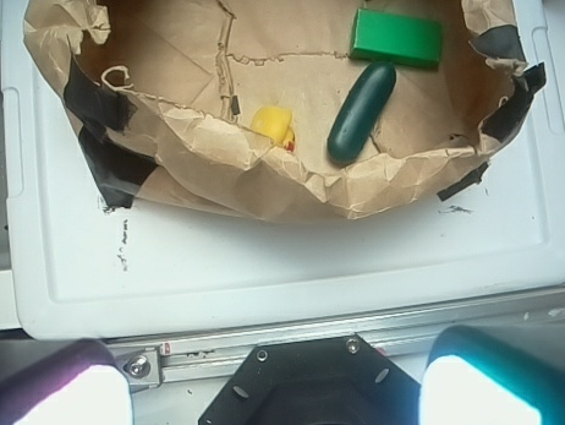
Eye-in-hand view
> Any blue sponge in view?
No.
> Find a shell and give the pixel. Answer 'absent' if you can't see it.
absent
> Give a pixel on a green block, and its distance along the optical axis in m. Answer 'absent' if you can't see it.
(398, 38), 0.29 m
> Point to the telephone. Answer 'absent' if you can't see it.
absent
